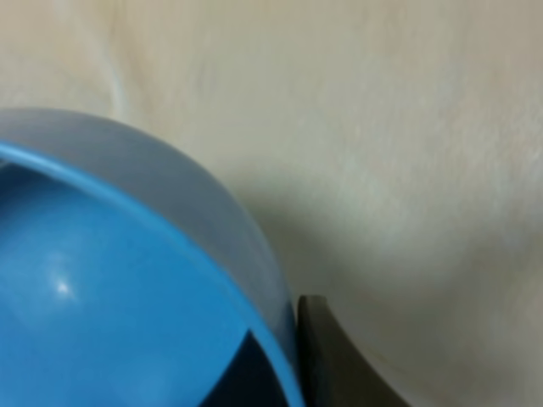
Looking at pixel column 527, row 170 and the bowl located at column 101, row 288, what sits nearer the lens is the bowl located at column 101, row 288.
The z-distance from the camera to pixel column 505, row 270 is 25.6 centimeters.
Pixel column 342, row 286 sits 25.4 centimeters from the camera.
The bowl located at column 101, row 288 and pixel column 505, row 270 sit about 20.0 centimeters from each other.
Seen from the camera, of pixel column 499, row 306 and pixel column 341, row 372 the further one is pixel column 499, row 306.
Pixel column 244, row 25 has a depth from the camera of 22.1 centimeters.
